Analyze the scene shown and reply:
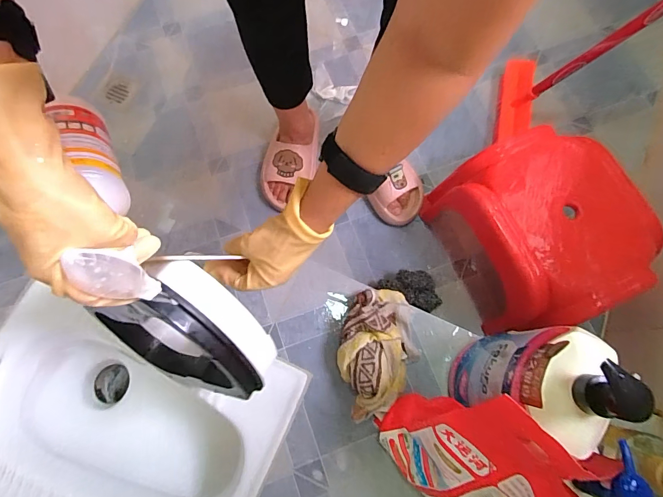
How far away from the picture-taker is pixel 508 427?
374mm

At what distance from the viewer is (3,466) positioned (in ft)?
1.846

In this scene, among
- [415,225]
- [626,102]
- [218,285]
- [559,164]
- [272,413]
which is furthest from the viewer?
[626,102]

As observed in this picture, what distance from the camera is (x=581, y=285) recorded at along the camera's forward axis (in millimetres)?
614

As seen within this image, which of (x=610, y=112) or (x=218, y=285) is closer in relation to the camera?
(x=218, y=285)

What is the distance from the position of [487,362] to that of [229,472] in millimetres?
453

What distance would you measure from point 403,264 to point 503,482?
46.4cm

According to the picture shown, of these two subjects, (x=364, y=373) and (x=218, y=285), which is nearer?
(x=218, y=285)

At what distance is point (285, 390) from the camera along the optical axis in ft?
1.946

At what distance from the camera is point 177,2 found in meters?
1.017

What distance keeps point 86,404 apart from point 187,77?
0.783 metres

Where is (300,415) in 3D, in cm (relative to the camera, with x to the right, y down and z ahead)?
(-4.8, 25.8, 58.6)

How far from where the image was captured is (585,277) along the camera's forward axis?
612mm

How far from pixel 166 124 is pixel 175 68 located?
172 mm

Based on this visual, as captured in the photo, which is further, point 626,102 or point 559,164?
point 626,102

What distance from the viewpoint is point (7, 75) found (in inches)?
8.98

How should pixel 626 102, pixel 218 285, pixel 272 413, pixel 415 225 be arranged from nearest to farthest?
pixel 218 285
pixel 272 413
pixel 415 225
pixel 626 102

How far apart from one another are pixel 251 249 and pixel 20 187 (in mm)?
204

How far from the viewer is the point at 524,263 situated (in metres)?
0.613

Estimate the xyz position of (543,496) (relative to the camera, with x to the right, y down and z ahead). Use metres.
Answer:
(0.212, 0.249, 0.390)

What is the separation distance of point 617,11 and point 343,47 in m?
0.765

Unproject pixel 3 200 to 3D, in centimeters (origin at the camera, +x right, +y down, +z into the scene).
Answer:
(-22.0, -3.2, 24.5)

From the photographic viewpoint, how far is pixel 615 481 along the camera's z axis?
356mm
